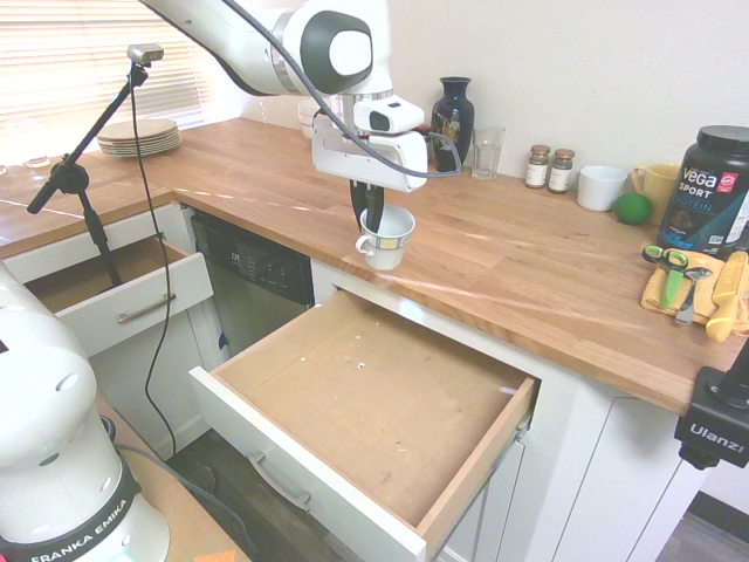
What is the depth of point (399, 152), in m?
0.598
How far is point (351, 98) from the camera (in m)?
0.592
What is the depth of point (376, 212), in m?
0.699
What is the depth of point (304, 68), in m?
0.499
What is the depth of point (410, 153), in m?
0.592
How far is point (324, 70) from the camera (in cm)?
50.3
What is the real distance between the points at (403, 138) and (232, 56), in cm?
22.7
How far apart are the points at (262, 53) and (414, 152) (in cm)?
21.6
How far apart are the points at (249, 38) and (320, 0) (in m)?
0.092
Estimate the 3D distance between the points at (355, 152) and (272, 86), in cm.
15.3
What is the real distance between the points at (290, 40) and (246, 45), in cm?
7.5
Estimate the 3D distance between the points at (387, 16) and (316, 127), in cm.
18.5
